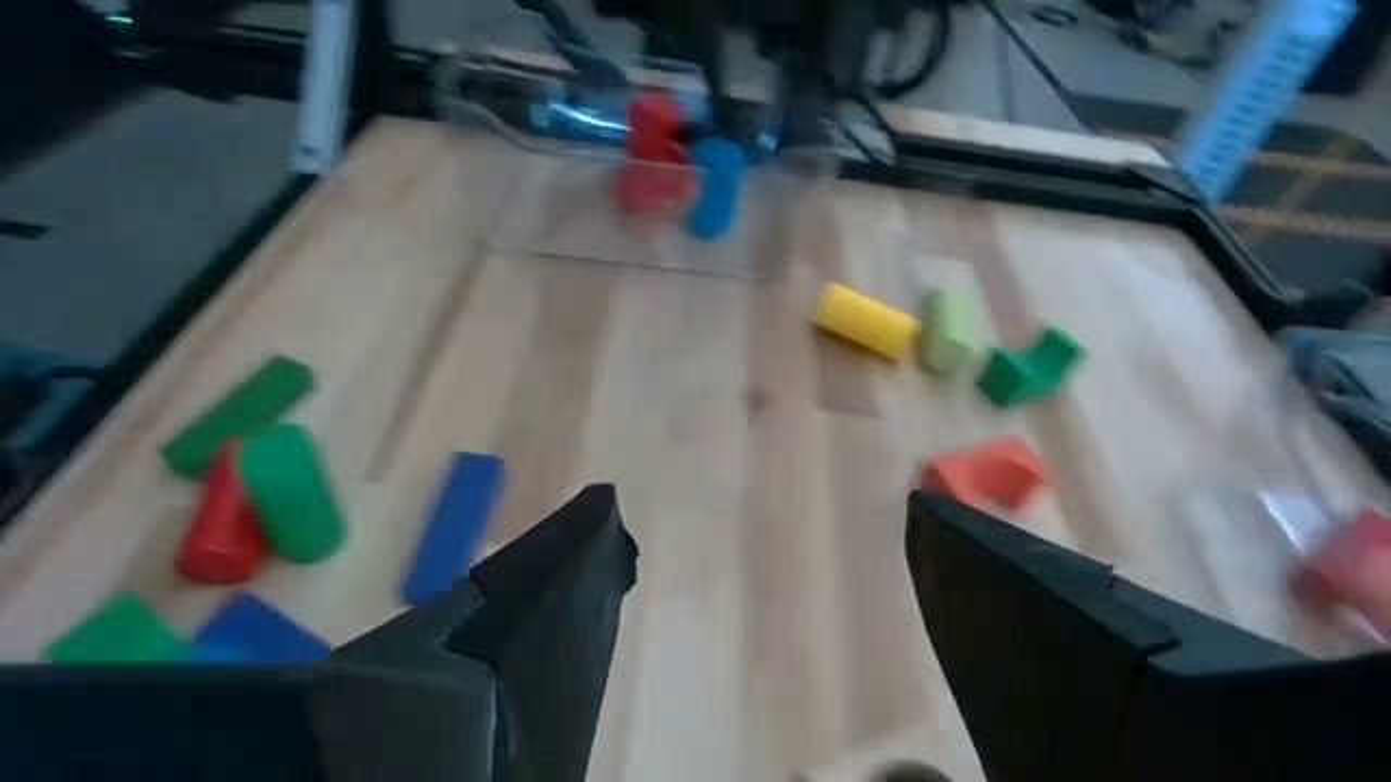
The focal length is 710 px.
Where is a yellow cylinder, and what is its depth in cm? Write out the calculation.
Pixel: (857, 316)
Endpoints: (820, 301), (911, 342)
Apparent span = √((911 - 820)² + (342 - 301)²) = 100 px
Actual span ≈ 6.2 cm
Distance from the camera = focal length · actual span / apparent span = 710 · 6.2 / 100 = 44.0 cm
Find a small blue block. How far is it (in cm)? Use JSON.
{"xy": [248, 628], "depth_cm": 26.9}
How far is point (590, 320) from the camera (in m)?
0.45
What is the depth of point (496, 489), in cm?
33.7
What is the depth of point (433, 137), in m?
0.58
